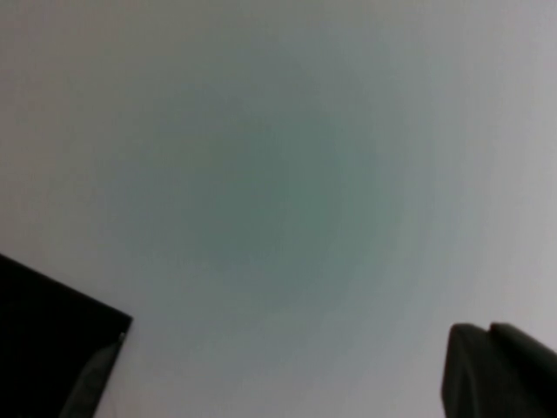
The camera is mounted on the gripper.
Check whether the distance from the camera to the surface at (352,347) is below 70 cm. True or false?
true
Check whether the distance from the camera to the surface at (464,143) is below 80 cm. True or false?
true
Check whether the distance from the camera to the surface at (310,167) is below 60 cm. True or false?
true
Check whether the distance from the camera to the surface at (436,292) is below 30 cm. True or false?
false
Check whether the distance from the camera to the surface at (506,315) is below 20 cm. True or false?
false
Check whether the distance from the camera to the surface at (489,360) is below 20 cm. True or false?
true
